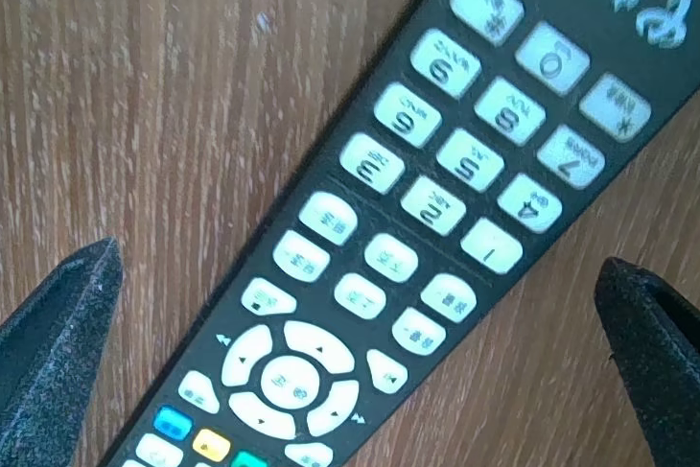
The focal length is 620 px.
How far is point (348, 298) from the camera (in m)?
0.126
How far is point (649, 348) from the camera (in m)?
0.093
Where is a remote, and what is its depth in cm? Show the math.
Location: (427, 221)
Endpoints: (317, 142), (492, 305)
Apparent size = √((492 − 317)² + (305 − 142)²) = 239 px
Real size ≈ 4.7 cm
Distance = focal length × real size ÷ apparent size = 620 × 4.7 ÷ 239 = 12.2 cm
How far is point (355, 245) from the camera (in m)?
0.121
